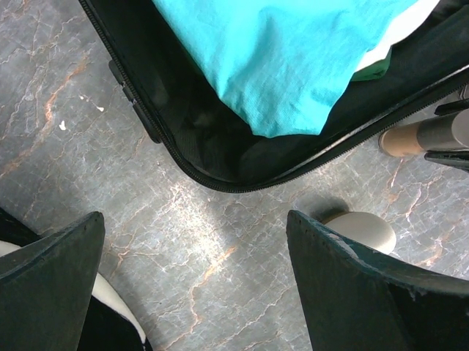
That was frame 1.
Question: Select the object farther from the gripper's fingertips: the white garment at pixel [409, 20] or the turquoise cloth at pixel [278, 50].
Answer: The white garment

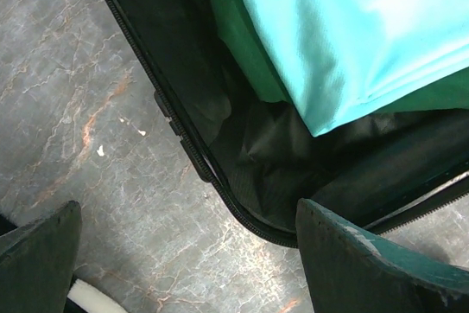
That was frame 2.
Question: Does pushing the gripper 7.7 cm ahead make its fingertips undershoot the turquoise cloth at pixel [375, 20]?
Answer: Yes

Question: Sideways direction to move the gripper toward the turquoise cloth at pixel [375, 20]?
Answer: Right

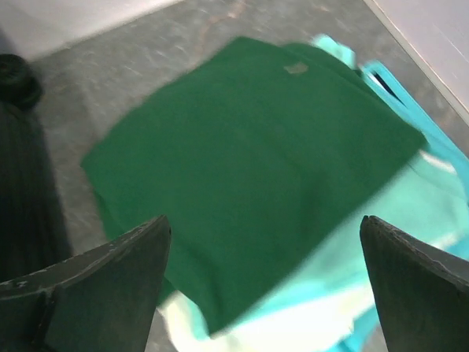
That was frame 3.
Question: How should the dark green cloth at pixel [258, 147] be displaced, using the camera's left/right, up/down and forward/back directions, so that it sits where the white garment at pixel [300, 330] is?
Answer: Right by 3.1 cm, down by 13.6 cm, back by 2.2 cm

